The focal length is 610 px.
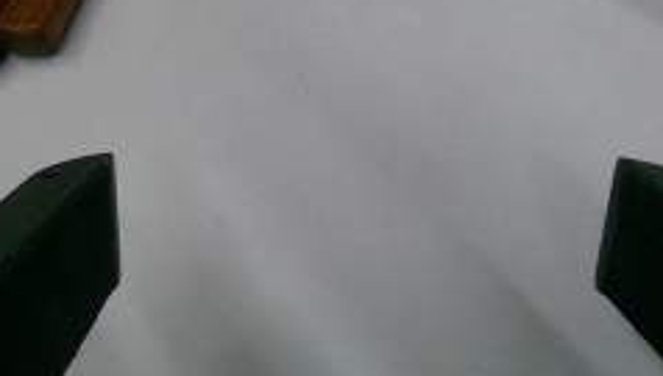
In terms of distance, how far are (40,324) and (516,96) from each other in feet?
0.371

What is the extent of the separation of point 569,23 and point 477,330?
0.085 meters

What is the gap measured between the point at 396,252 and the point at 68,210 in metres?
0.069

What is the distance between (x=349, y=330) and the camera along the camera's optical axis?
0.379 ft

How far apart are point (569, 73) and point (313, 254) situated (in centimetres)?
7.6

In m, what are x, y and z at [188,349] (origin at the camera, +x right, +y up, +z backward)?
(-0.027, -0.030, -0.115)

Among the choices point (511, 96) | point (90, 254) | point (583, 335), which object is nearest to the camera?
point (90, 254)

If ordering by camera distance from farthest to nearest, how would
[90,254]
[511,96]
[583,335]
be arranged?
[511,96]
[583,335]
[90,254]

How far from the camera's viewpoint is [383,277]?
12.1 centimetres

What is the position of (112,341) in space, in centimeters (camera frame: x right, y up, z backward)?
(-4.2, -2.9, -11.6)

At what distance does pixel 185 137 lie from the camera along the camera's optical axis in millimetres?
141

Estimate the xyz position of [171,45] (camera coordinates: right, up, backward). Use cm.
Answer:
(-4.3, 3.8, -15.8)

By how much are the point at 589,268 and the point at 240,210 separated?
0.070 m

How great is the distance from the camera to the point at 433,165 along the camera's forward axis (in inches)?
5.27

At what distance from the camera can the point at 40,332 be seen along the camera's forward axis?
0.223 ft

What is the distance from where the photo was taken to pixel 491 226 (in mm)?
125

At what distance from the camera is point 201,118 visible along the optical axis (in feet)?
0.472

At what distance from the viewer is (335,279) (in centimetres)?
12.1

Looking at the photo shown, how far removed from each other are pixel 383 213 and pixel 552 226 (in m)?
0.034

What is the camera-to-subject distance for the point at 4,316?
6.0 centimetres

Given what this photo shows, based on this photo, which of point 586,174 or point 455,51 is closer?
point 586,174

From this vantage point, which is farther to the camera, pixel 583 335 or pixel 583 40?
pixel 583 40

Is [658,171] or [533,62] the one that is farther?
[533,62]
